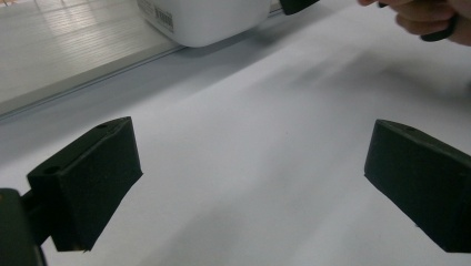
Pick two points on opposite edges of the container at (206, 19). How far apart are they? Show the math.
Actual size: about 10.9 cm
Edge pixels: (150, 23), (258, 23)
Size in pixels = 258 - 150 = 108 px
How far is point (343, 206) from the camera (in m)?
0.16
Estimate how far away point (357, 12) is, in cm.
33.9
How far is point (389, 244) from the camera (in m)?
0.14
